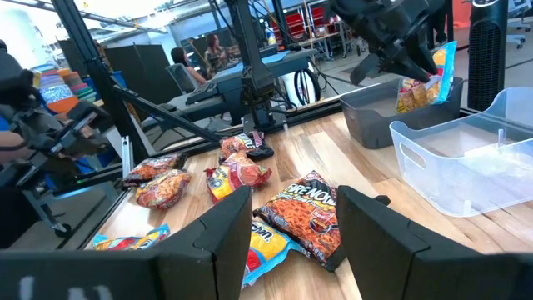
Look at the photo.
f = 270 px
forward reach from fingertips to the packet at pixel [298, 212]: 17.9 cm
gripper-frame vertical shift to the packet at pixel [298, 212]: down: 12.5 cm
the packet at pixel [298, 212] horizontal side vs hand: right
